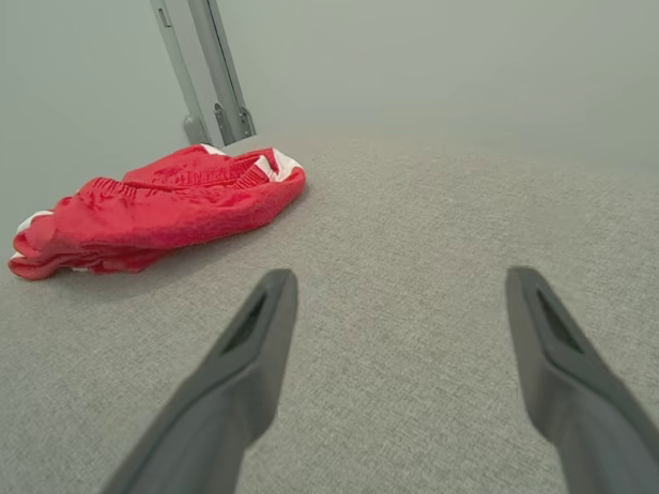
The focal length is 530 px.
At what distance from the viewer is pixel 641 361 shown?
225mm

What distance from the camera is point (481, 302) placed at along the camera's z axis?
0.925 feet

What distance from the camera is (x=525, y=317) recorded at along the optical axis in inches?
3.60

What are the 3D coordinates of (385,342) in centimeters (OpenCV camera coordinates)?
(3.0, 5.0, 27.4)

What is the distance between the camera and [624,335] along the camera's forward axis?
24.0 cm

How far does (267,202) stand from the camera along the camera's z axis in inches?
16.07

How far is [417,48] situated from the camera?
844 mm

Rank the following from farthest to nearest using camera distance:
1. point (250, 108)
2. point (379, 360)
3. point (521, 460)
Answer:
point (250, 108)
point (379, 360)
point (521, 460)

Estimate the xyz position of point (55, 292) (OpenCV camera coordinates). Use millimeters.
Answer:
(-199, 33, 407)

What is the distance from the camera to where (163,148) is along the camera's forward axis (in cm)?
118.6

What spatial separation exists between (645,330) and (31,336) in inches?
14.54

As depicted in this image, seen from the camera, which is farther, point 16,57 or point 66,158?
point 66,158

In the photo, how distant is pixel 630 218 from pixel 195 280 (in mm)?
291

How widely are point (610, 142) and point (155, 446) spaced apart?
75.9 centimetres

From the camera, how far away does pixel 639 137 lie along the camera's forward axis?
65.7 centimetres

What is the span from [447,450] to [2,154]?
102.0 centimetres

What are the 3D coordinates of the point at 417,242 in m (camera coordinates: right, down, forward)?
(0.060, -0.003, 0.347)

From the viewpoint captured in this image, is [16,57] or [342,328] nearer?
[342,328]

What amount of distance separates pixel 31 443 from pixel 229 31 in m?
1.058

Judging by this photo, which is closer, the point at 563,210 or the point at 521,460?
the point at 521,460

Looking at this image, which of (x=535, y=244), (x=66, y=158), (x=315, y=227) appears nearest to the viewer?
(x=535, y=244)

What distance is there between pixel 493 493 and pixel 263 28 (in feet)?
3.470

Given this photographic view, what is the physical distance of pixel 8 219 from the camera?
1.013 meters
